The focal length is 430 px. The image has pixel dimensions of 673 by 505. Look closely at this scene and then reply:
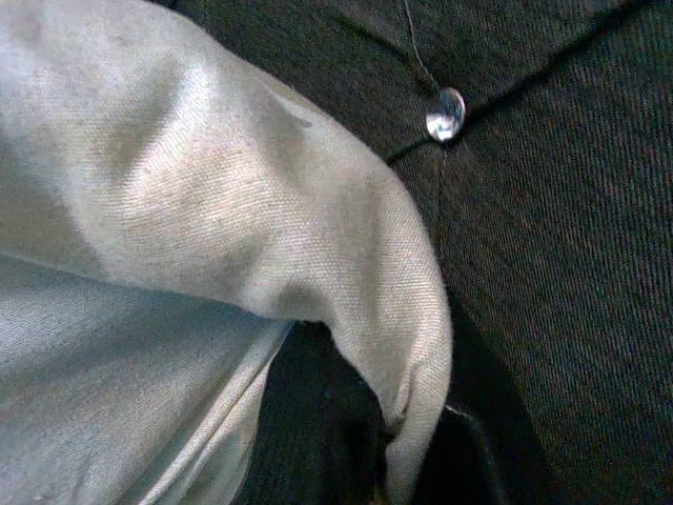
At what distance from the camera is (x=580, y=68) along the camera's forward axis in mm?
76

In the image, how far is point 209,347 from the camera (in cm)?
8.7

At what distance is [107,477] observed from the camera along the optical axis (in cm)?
8.1

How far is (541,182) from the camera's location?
0.275ft

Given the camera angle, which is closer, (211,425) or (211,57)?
(211,57)

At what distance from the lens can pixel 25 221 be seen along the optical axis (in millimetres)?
61

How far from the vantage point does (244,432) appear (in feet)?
0.292

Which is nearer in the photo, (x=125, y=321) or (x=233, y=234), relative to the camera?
(x=233, y=234)

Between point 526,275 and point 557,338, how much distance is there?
14 mm

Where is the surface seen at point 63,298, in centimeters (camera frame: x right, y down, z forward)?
(-4.8, 0.9, 7.6)

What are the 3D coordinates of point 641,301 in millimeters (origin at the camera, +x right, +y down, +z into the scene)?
(55, 9, 76)

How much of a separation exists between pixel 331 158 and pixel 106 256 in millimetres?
37

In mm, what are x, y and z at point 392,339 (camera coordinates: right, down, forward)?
(8, 13, 62)

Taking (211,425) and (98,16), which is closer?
(98,16)

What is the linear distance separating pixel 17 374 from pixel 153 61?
0.191 ft

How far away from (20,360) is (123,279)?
2.8 centimetres

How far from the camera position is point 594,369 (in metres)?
0.082

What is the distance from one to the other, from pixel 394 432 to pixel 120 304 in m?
0.053

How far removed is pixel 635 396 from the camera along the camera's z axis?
0.079 metres

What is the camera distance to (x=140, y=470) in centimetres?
8.4

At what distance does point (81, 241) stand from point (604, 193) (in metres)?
0.088
